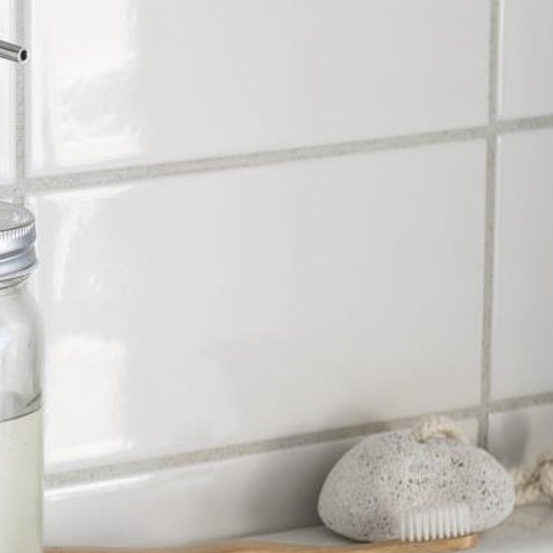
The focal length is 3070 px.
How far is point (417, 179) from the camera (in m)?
1.111
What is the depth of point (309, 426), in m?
1.124
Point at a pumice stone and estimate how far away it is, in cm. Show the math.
Pixel: (412, 484)
Edges: (321, 492), (509, 476)
Apparent size = sqrt((509 - 321)**2 + (492 - 476)**2) = 189 px
Real size ~ 6.8 cm
Depth = focal length * real size / apparent size = 3070 * 6.8 / 189 = 110.5 cm
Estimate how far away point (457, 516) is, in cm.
109.7
